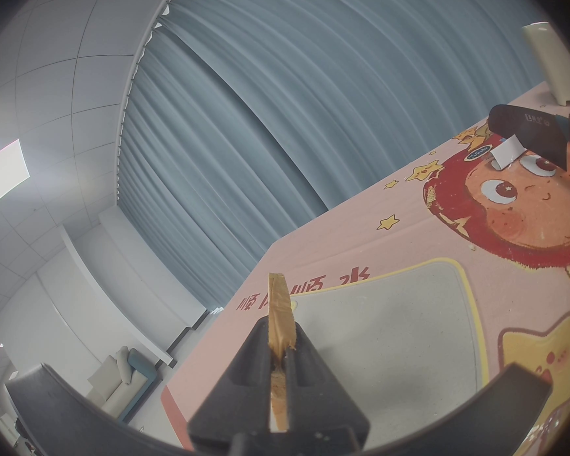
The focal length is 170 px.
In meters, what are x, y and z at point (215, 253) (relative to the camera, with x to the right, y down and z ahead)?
(-0.775, 0.283, 1.793)

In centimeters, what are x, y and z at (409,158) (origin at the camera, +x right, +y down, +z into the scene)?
(64.6, -36.0, 73.1)

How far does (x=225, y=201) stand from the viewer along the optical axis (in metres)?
1.343

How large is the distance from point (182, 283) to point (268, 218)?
100.99 inches

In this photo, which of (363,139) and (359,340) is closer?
(359,340)

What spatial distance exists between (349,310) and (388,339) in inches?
2.20

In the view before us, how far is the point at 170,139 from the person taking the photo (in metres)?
1.211

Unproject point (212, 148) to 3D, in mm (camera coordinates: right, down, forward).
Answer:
(-531, -592, 1125)

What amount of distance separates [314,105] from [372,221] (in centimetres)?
83.1

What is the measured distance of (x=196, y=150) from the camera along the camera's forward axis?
120.1 cm

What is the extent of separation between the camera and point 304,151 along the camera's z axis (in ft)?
2.997

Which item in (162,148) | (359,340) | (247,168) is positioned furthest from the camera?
(162,148)

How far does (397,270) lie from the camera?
6.28 inches

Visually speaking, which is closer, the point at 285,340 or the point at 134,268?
the point at 285,340

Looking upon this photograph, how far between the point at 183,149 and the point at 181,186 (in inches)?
15.43

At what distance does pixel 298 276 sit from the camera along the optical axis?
30.3cm

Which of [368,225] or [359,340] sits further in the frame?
[368,225]

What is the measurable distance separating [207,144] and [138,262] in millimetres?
2777

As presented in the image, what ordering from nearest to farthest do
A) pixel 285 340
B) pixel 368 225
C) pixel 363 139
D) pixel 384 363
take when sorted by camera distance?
pixel 285 340 → pixel 384 363 → pixel 368 225 → pixel 363 139

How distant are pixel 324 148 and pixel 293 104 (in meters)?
0.293

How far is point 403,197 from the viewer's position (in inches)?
10.58

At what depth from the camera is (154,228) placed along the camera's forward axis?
217.8 cm

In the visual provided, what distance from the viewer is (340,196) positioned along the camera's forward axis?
0.970 metres
